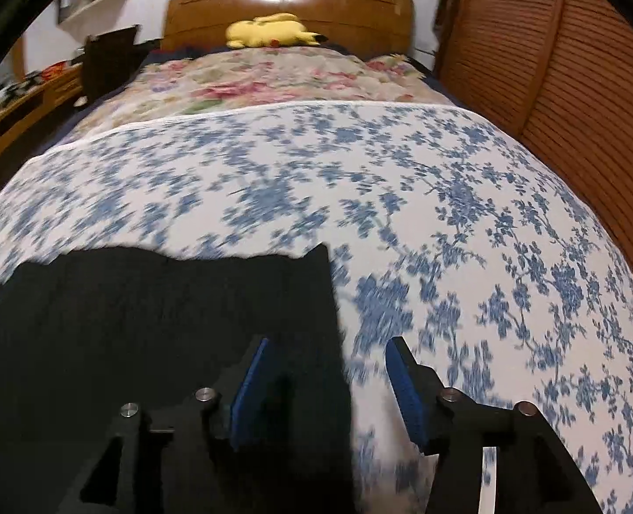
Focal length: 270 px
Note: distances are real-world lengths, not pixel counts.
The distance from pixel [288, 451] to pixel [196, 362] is 73 mm.
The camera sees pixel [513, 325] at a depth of 173 mm.
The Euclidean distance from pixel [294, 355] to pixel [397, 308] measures 78 mm.
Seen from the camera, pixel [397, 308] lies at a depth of 181 mm.
